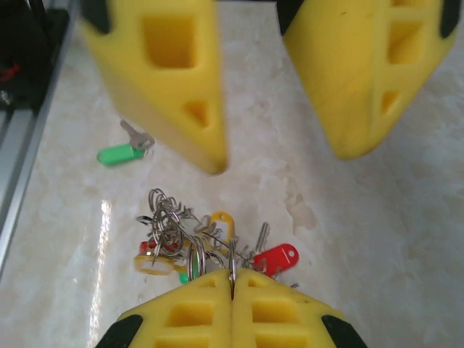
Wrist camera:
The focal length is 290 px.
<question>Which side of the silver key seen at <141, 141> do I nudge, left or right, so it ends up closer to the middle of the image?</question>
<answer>Left.</answer>
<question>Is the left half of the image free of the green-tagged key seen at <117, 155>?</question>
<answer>No.</answer>
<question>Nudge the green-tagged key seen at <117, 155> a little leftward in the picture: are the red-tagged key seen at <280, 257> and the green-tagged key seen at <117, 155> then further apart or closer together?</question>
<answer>Further apart.</answer>
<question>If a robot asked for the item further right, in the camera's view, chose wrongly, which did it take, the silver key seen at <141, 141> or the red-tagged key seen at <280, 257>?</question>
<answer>The silver key.</answer>
